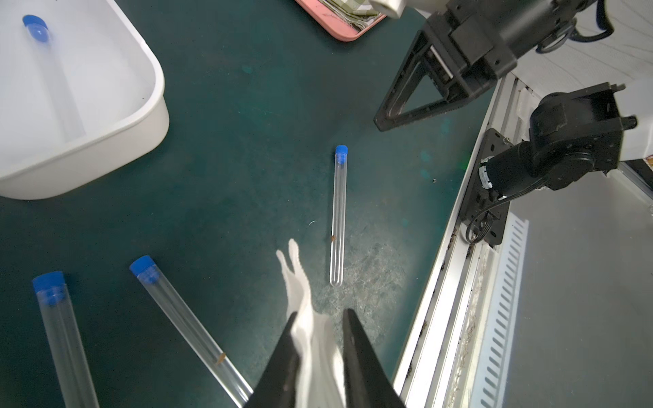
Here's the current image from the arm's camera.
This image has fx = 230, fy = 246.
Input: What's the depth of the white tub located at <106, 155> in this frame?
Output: roughly 19.0 centimeters
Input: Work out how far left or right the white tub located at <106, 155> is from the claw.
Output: 17.9 centimeters left
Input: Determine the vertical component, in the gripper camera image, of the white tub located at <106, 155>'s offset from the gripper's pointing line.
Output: 3.1 centimeters up
